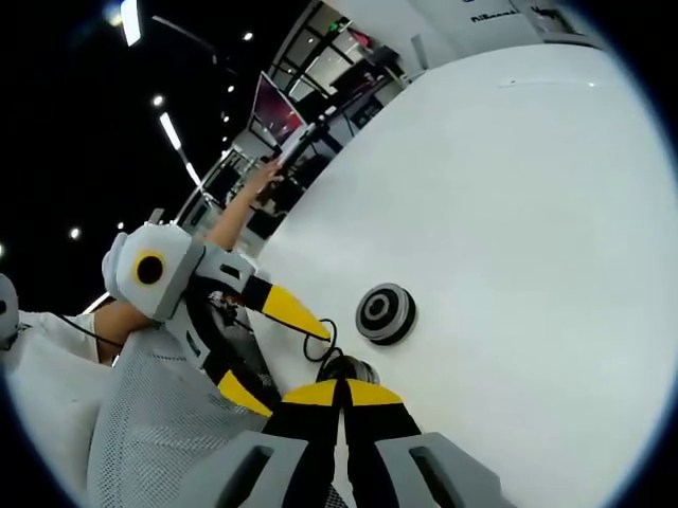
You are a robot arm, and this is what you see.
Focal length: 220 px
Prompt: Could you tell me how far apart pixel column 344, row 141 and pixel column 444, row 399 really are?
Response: Approximately 2175mm.

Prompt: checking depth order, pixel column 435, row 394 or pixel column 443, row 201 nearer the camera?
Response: That's pixel column 435, row 394.

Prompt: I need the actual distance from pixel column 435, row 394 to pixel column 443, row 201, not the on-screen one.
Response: About 163mm apart.

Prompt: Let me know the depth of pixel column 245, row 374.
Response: It's roughly 140mm from the lens.

